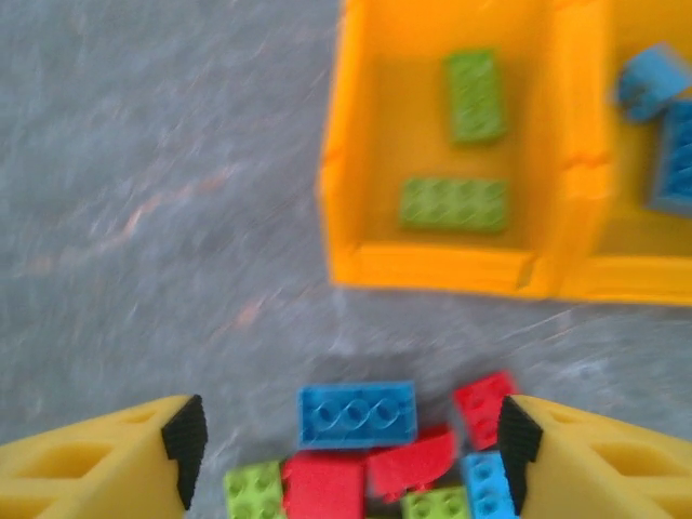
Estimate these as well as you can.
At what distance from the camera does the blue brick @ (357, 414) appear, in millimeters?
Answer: 232mm.
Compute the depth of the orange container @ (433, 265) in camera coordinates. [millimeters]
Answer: 226mm.
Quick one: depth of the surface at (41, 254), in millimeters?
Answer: 310mm.
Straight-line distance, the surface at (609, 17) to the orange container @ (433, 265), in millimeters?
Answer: 182mm.
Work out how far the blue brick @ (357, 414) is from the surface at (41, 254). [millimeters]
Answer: 260mm.
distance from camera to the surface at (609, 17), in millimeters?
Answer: 246mm.
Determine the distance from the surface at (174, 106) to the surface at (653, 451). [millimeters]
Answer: 347mm.
